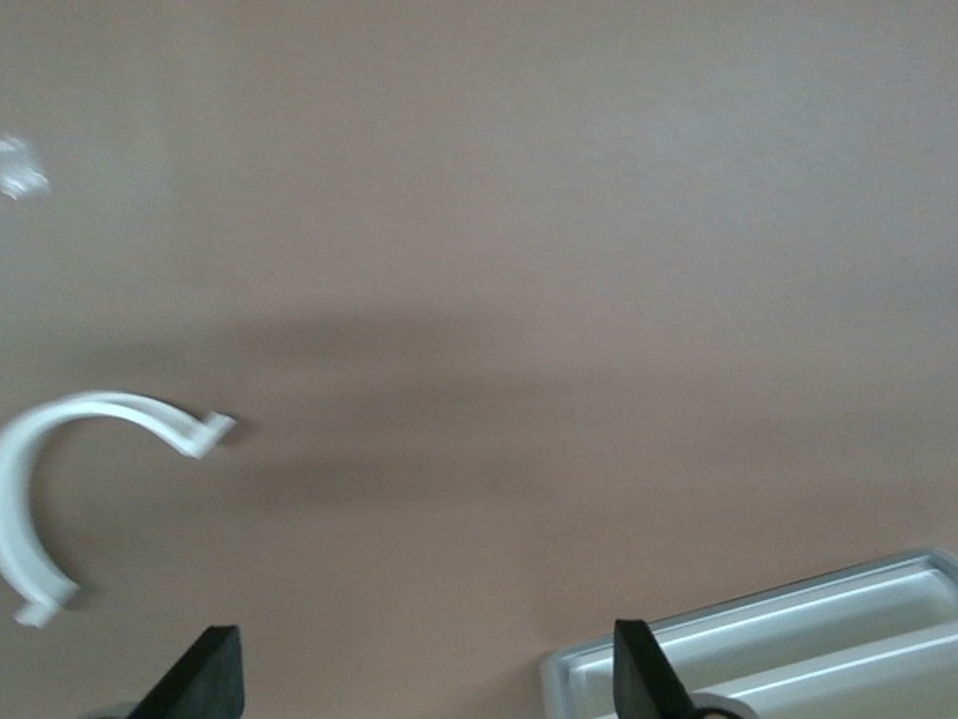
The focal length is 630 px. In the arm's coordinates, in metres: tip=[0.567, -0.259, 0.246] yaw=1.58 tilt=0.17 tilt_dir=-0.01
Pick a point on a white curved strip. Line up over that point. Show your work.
White curved strip: pixel (7, 462)
Where the gripper would land: (454, 391)
Gap right in the picture ~ -0.289 m
Gap up in the picture ~ -0.035 m
Picture right, in the arm's axes = (cos(yaw), sin(yaw)) = (cos(1.58), sin(1.58)) = (-0.009, 1.000)
Picture up, in the arm's axes = (-sin(yaw), cos(yaw)) = (-1.000, -0.009)
Move = gap right * picture right + gap up * picture up = -0.289 * (-0.009, 1.000) + (-0.035) * (-1.000, -0.009) = (0.038, -0.289) m
Target = tip + move = (0.567, -0.259) + (0.038, -0.289) = (0.605, -0.548) m
Length of the move = sqrt(0.038**2 + (-0.289)**2) = 0.291 m
Lined up before the move (within 0.02 m)? 0.291 >= 0.02, so no
